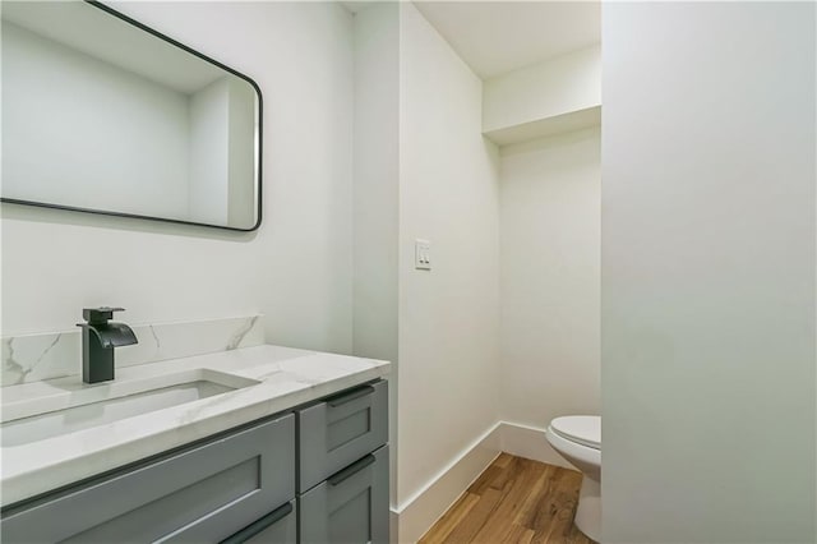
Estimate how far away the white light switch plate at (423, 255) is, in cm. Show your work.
Edge pixels: (423, 239), (423, 270)
Actual size ≈ 13.9 cm
Apparent size = 270 - 239 = 31 px
Focal length ≈ 400 px
Distance from the camera = focal length × actual size / apparent size = 400 × 13.9 / 31 = 179.4 cm
